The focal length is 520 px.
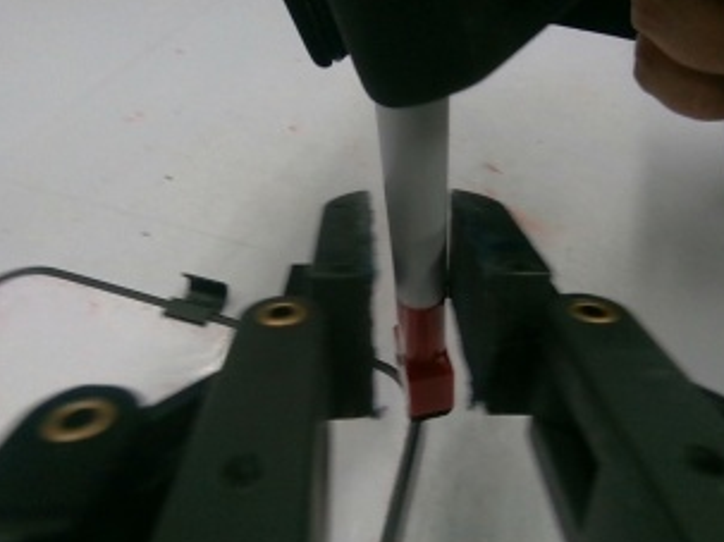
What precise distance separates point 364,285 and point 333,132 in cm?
20.7

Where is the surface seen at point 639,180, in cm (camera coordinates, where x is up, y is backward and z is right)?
(4.7, -26.1, 14.3)

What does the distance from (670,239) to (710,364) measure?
67 mm

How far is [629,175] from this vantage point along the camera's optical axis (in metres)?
0.26

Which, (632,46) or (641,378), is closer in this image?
(641,378)

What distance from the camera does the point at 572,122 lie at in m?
0.29

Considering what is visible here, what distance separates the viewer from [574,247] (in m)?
0.22

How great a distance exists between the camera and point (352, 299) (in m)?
0.08

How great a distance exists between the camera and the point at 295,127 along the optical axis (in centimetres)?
27.5

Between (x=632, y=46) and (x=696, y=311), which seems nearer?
(x=696, y=311)

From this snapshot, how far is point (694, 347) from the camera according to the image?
7.53 inches

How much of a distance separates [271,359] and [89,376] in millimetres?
128

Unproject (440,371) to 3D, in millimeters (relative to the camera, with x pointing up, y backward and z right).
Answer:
(-21, -109, 17)

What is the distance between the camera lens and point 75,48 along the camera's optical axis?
321 millimetres

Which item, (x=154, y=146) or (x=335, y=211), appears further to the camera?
(x=154, y=146)

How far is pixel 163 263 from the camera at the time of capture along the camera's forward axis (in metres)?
0.21

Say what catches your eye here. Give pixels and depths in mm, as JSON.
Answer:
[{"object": "marker", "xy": [414, 223], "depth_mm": 93}]

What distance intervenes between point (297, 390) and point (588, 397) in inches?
1.34
